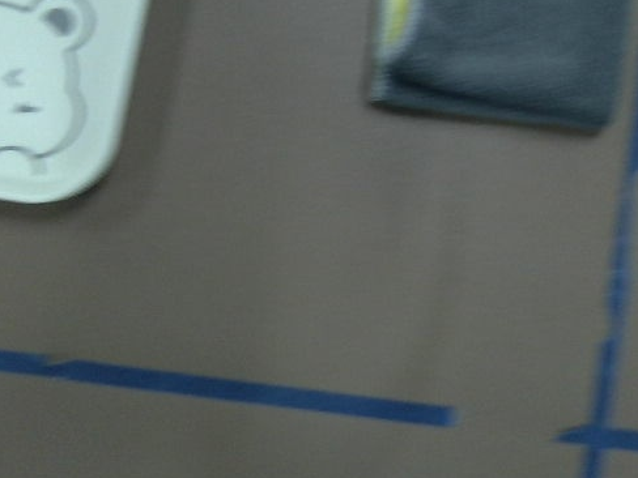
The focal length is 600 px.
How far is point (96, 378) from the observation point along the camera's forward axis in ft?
0.95

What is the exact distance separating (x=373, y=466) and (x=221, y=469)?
0.232 feet

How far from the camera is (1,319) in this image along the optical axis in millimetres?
291

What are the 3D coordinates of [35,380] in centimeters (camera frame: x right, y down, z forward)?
(-13.1, 6.6, 29.0)

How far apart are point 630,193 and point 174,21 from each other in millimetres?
243

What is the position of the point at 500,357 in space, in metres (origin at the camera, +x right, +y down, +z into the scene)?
(0.088, 0.057, 0.290)

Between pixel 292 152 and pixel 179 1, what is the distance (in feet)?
0.31

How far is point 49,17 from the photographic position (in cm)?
29.7

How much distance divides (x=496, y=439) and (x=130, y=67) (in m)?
0.25

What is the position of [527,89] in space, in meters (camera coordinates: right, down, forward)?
(0.101, -0.073, 0.287)

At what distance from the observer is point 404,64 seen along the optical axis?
0.941 feet

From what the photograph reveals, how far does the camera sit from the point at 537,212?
0.29 meters

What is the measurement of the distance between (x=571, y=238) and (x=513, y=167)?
45 millimetres

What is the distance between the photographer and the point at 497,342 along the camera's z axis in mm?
290

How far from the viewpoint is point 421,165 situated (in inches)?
11.62

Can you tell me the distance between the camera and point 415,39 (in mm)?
286

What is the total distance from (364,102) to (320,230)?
67 mm

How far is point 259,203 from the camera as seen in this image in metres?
0.29
